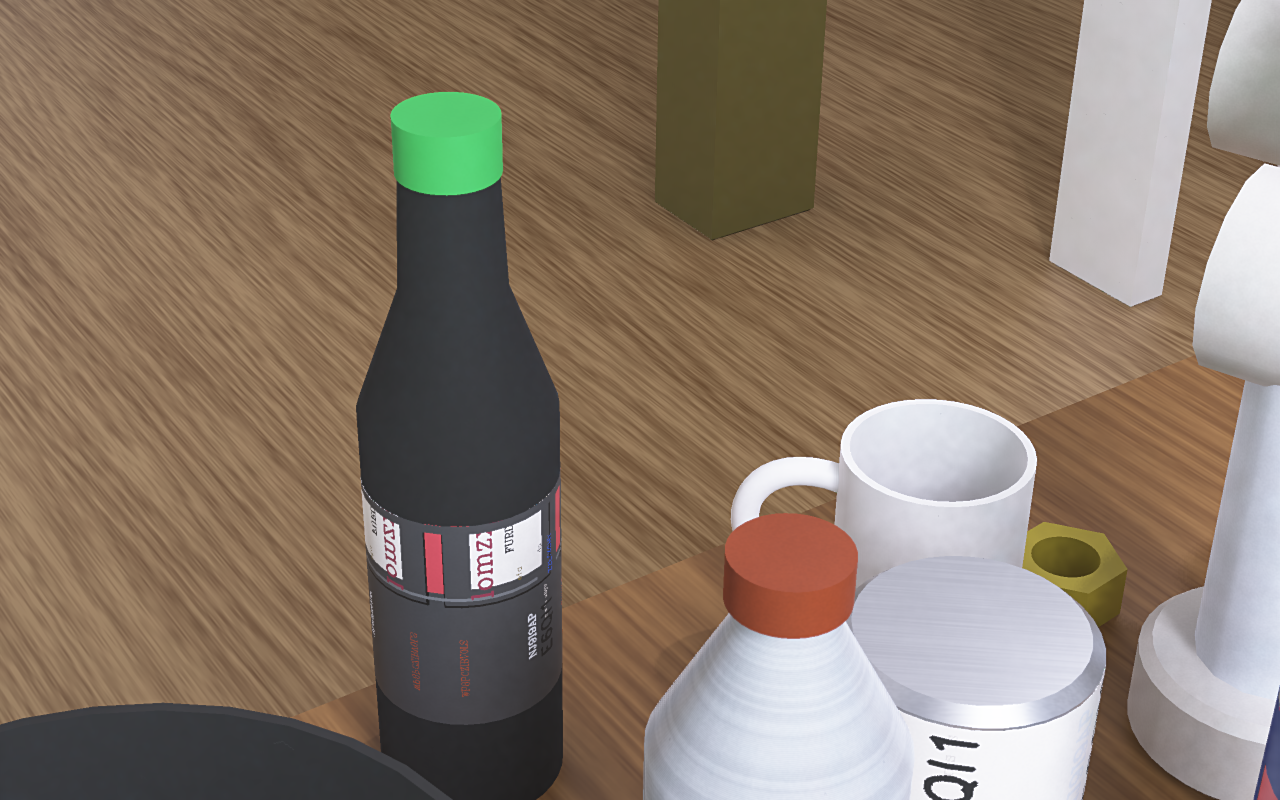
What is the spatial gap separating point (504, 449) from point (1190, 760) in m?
0.25

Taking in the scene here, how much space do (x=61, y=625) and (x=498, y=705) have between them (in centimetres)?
115.9

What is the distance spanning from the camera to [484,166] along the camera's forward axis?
55.0 cm

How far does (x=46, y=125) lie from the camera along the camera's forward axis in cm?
253.4

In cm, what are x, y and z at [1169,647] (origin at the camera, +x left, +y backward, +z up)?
(-17.5, -67.4, -8.2)

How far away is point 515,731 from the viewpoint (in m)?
0.64

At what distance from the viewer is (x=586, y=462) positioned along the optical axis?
1.91 m

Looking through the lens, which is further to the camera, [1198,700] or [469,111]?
[1198,700]

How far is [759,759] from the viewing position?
1.514ft

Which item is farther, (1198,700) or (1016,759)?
(1198,700)

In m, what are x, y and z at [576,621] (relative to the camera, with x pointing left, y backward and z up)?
(0.023, -0.738, -0.080)

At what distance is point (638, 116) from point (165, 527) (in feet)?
3.25

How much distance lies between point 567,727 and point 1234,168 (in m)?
1.97

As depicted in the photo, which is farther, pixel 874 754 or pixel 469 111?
pixel 469 111

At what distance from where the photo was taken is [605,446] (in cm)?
193.7

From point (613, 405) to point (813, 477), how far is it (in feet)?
4.26

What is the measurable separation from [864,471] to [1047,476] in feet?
0.41

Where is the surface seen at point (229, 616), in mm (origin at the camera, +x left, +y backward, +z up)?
(344, -1711, -182)

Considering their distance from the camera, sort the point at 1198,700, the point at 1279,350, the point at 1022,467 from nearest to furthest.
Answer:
the point at 1279,350, the point at 1198,700, the point at 1022,467

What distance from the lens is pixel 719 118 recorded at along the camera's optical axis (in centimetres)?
221.4

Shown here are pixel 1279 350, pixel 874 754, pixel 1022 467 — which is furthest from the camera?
pixel 1022 467

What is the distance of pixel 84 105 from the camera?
258.7cm

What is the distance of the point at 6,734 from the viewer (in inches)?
20.23
